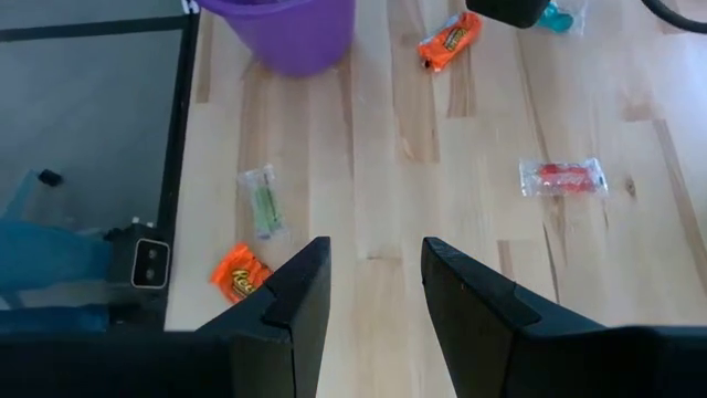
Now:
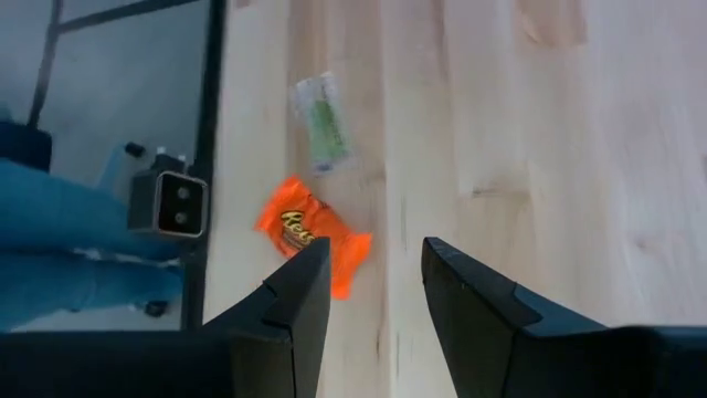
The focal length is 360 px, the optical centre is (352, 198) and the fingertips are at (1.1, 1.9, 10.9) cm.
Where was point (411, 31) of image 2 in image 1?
[330, 140]
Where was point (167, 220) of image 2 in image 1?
[140, 277]
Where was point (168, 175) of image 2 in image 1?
[143, 241]
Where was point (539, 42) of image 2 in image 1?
[412, 158]
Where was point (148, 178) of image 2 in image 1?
[126, 242]
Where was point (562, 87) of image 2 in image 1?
[424, 190]
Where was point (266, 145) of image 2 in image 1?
[219, 216]
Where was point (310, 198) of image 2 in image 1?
[254, 260]
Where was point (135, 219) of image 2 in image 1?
[115, 276]
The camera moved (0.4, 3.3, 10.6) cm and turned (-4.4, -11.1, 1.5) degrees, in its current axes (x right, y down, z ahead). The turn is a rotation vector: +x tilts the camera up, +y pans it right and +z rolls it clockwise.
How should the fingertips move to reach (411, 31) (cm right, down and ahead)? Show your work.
In image 1: (330, 140)
Lens distortion: small
With the camera's turn undone = (330, 140) rotated by (4.4, 11.1, -1.5) degrees = (398, 110)
Parallax in y = 110 - 31 = 79 px
Pixels from centre = 110 - 198 = -88 px
Depth = (focal length * move down - pixels from centre * move ahead) / parallax = (360 * 3.3 - (-88) * 10.6) / 79 = (1188 - (-932.8)) / 79 = 2120.8 / 79 = 26.8 cm
Right of the camera = (x - centre x) * depth / focal length = (411 - 352) * 26.8 / 360 = 4.4 cm
Down from the camera = (y - centre y) * depth / focal length = (31 - 198) * 26.8 / 360 = -12.4 cm
From the fingertips = (right, down, depth) - fingertips = (4.4, -12.4, 26.8) - (1.1, 1.9, 10.9) = (3.3, -14.3, 15.9) cm
Between the fingers? no
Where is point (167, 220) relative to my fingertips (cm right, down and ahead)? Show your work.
In image 1: (140, 277)
Lens distortion: small
With the camera's turn undone = (140, 277) rotated by (4.4, 11.1, -1.5) degrees = (229, 247)
Parallax in x = 229 - 167 = 62 px
Pixels from centre = 229 - 352 = -123 px
Depth = (focal length * move right - pixels from centre * move ahead) / parallax = (360 * 0.4 - (-123) * 10.6) / 62 = (144 - (-1303.8)) / 62 = 1447.8 / 62 = 23.4 cm
Right of the camera = (x - centre x) * depth / focal length = (167 - 352) * 23.4 / 360 = -12.0 cm
Down from the camera = (y - centre y) * depth / focal length = (220 - 198) * 23.4 / 360 = 1.4 cm
From the fingertips = (right, down, depth) - fingertips = (-12.0, 1.4, 23.4) - (1.1, 1.9, 10.9) = (-13.1, -0.5, 12.5) cm
Between the fingers? no
